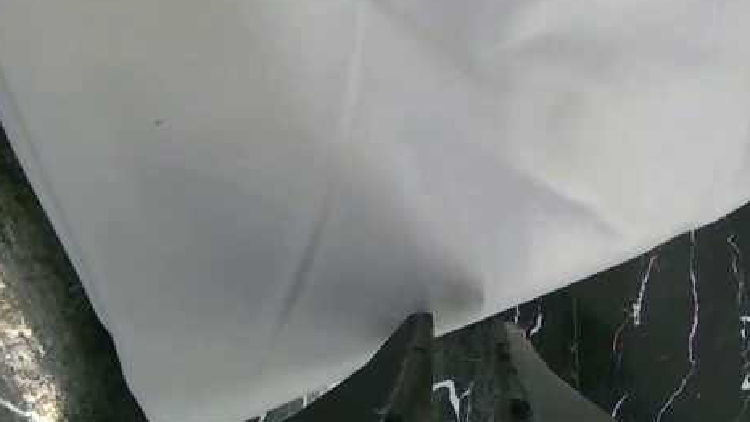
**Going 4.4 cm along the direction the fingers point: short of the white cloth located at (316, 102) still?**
Nope

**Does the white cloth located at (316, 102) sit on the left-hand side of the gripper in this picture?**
Yep

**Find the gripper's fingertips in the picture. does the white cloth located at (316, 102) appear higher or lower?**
Higher

